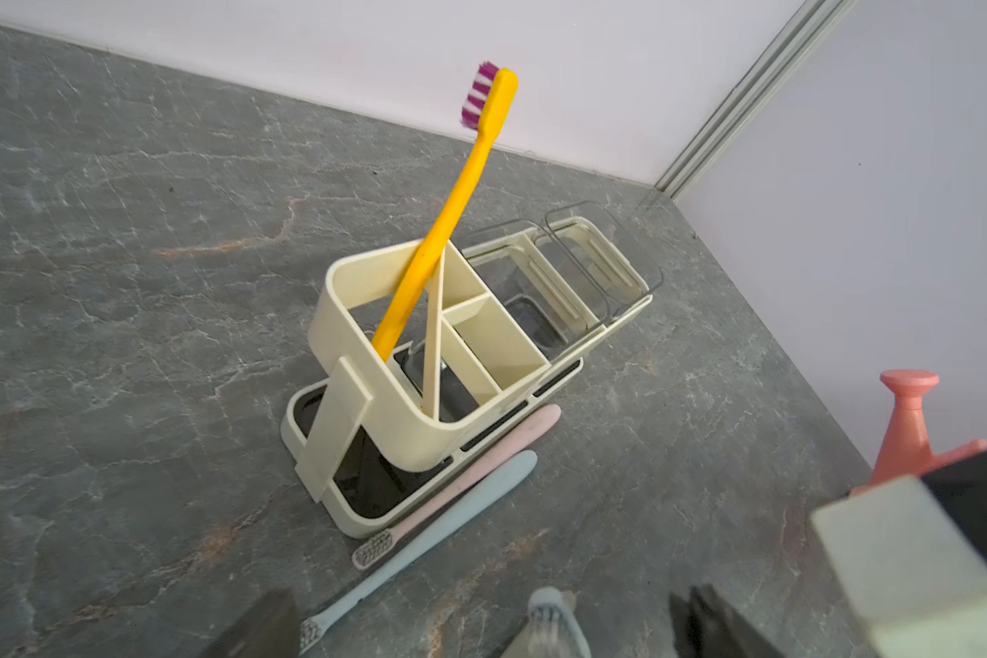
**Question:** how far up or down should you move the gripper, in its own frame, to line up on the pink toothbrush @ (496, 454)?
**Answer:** down: 10.3cm

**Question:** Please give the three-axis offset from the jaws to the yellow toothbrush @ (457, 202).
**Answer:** left: 0.9cm / up: 5.5cm / forward: 14.3cm

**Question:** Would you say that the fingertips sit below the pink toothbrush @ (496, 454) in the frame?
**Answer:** yes

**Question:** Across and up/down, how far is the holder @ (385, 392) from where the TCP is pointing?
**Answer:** left: 3.3cm / up: 0.3cm

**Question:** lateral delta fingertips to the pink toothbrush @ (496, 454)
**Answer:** right: 1.2cm

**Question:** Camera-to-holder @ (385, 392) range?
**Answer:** 16.4cm

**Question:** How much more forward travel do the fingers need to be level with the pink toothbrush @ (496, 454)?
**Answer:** 18.2cm

